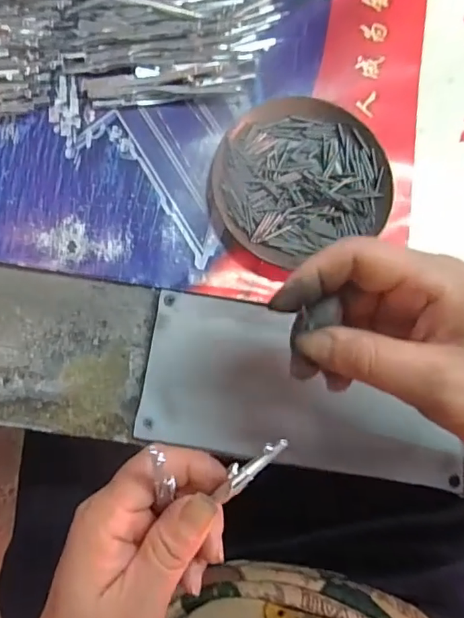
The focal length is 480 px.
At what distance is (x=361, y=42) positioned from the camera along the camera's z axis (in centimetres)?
35.8

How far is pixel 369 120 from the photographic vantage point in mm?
356

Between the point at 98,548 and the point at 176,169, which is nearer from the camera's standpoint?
the point at 98,548

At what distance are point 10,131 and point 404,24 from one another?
0.30m

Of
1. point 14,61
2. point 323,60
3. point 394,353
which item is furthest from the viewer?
point 323,60

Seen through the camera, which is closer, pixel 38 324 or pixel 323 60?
pixel 38 324

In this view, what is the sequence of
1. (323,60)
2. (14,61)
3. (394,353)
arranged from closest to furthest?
1. (394,353)
2. (14,61)
3. (323,60)

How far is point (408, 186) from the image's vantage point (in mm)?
354

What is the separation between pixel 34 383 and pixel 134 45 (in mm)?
240

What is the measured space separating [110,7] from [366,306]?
0.28m

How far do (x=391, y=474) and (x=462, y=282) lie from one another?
0.516ft

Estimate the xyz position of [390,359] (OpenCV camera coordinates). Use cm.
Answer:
(6.2, 1.9, 21.1)

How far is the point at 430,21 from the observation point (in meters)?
0.37

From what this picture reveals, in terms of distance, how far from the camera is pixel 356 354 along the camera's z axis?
0.705ft

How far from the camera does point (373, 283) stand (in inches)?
8.70

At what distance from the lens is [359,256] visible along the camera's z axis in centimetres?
21.7

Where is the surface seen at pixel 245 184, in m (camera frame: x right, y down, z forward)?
(0.007, -0.085, 0.323)

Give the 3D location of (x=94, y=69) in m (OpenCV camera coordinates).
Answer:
(-0.098, -0.171, 0.321)

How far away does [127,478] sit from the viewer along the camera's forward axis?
0.23 metres

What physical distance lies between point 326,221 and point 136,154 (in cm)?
13.8

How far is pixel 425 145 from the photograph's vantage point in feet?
1.18

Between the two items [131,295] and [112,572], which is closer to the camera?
[112,572]

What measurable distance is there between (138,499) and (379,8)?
37.2 centimetres
